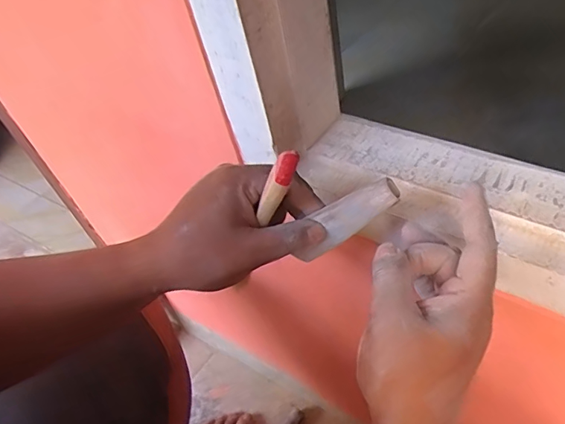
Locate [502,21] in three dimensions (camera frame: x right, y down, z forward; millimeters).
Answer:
(742, -641, 1509)

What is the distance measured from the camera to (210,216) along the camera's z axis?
1.054ft

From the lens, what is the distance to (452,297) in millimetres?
266

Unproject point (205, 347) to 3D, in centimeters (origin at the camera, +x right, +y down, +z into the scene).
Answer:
(-15.8, 28.9, 102.2)

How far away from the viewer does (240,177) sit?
32.9 cm

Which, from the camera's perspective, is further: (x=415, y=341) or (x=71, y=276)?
(x=71, y=276)

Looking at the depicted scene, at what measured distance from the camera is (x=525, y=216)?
337 mm

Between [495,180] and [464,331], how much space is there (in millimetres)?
165

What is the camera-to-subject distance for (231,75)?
1.240 feet

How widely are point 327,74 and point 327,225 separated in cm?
15.0

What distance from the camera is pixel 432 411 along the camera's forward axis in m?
0.247

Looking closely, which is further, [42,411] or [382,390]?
[42,411]

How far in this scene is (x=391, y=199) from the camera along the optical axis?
30.7 centimetres

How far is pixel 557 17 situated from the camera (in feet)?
4.797

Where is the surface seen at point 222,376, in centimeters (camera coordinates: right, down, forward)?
(-11.6, 33.1, 96.4)

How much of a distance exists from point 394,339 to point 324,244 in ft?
0.369

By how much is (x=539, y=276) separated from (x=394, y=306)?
0.134 meters

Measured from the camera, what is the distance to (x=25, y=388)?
46.3 cm

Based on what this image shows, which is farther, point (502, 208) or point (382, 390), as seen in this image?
point (502, 208)

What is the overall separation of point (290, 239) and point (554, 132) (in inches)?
65.85

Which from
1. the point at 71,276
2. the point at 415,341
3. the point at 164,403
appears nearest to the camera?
the point at 415,341

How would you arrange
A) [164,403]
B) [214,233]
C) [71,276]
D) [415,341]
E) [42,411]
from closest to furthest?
[415,341], [214,233], [71,276], [42,411], [164,403]

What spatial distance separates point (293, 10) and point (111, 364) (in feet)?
1.280
